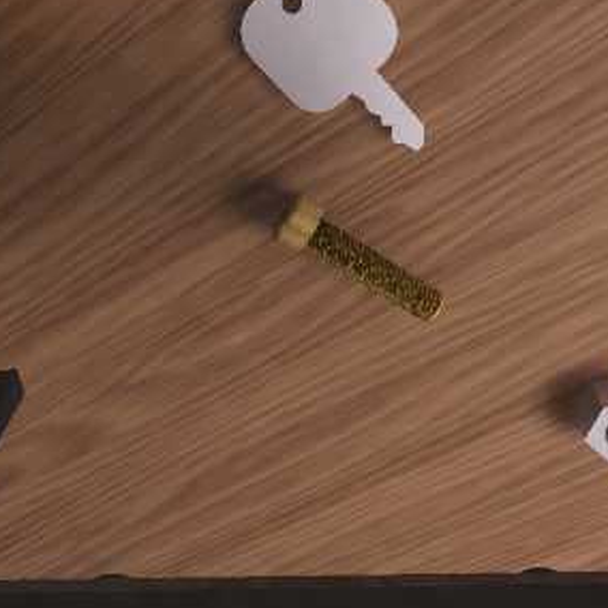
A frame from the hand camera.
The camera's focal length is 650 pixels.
- From where the camera sits, does point (150,570) lie nearer than the key @ (328,39)? Reply YES or NO.
- NO
- Point (390,332) is how far from the camera?
- ~16 cm
- Measure the key @ (328,39) to the bolt @ (352,257), straight line.
- ~4 cm
- The nut @ (600,414): less than 8 cm from camera? Reply YES or NO.
- NO
- How far is the bolt @ (352,257) from where the picture was taken?
- ~14 cm
